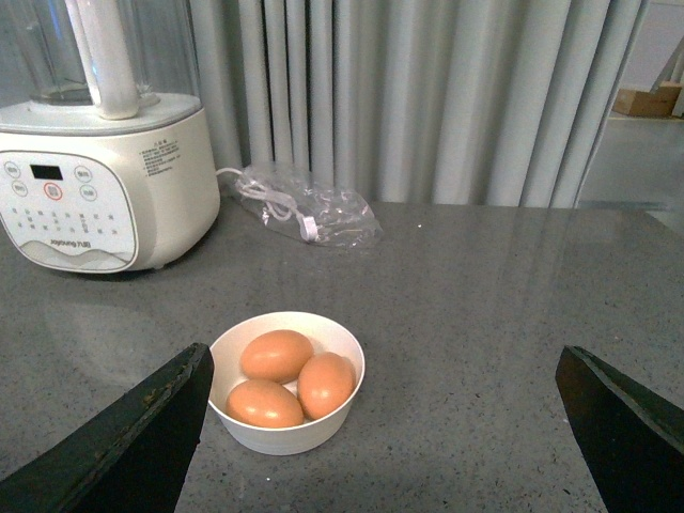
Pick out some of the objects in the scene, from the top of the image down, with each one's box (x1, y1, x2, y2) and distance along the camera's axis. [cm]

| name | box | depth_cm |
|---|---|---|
| clear plastic bag | [217, 162, 383, 248] | 61.6 |
| white bowl | [208, 312, 366, 455] | 35.4 |
| brown egg | [240, 329, 313, 384] | 32.6 |
| brown egg | [297, 352, 356, 420] | 30.1 |
| brown egg | [226, 379, 304, 429] | 28.4 |

